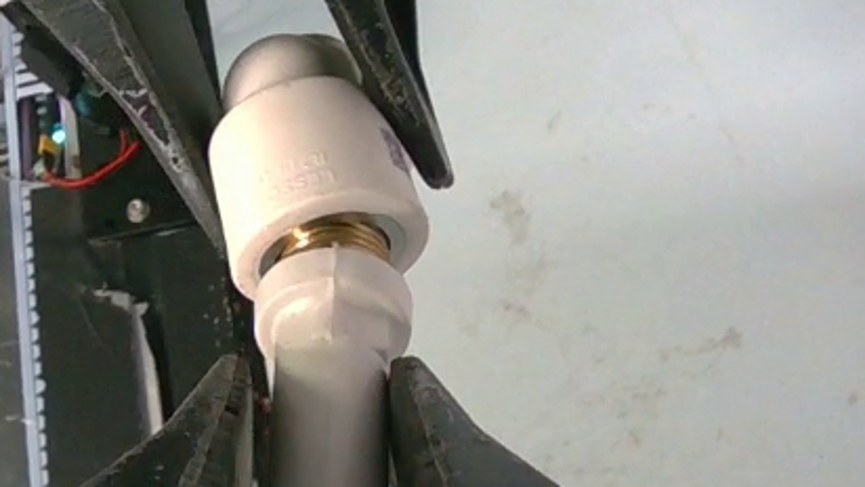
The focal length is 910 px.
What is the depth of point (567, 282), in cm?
53.8
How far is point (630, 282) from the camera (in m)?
0.536
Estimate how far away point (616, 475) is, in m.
0.498
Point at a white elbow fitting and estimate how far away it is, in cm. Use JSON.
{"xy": [307, 152], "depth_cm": 15.7}
